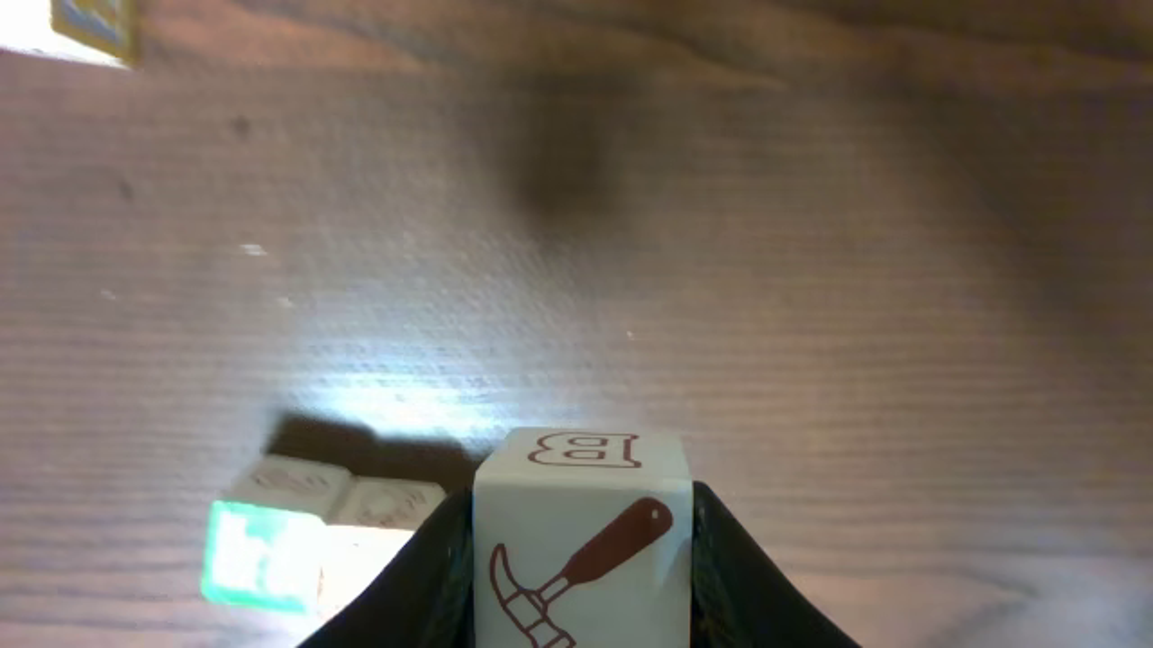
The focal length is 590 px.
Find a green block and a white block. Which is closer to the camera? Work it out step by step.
Green block: pixel (265, 540), depth ≈ 15.7 cm
White block: pixel (582, 494), depth ≈ 8.2 cm
Depths: 8.2 < 15.7
Closer: white block
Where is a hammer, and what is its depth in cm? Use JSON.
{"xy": [642, 522], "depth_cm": 8.2}
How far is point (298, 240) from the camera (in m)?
0.173
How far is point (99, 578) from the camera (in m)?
0.185
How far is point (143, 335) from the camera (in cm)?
17.4
